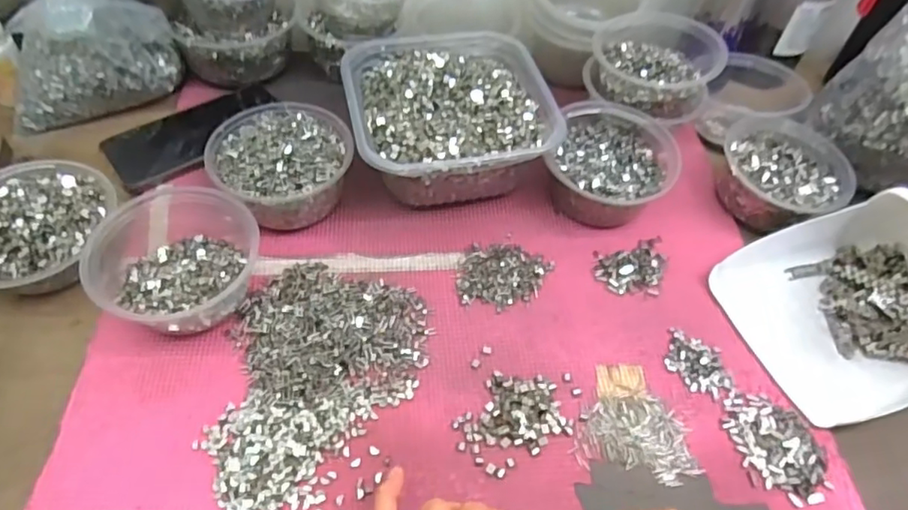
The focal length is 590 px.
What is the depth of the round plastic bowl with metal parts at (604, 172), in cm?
52.7
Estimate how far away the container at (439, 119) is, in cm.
54.8
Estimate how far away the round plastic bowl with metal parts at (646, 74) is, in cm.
55.6
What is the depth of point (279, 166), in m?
0.476
